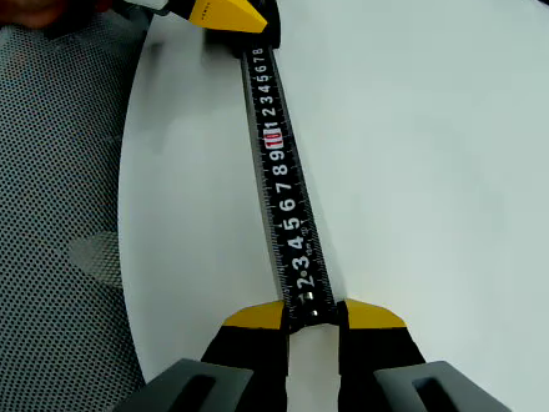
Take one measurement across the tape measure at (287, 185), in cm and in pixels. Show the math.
True span ≈ 2.2 cm
Opposite edges: (259, 192), (303, 182)
Span in pixels = √((303 − 259)² + (192 − 182)²) = 45 px
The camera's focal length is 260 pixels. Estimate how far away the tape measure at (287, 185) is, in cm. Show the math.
Depth = focal length × true span / span in pixels = 260 × 2.2 / 45 = 12.7 cm
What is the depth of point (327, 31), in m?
0.20
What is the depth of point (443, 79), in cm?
17.4
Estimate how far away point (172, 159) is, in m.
0.16
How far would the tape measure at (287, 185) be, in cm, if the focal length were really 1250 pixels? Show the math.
Depth = focal length × true span / span in pixels = 1250 × 2.2 / 45 = 61.1 cm
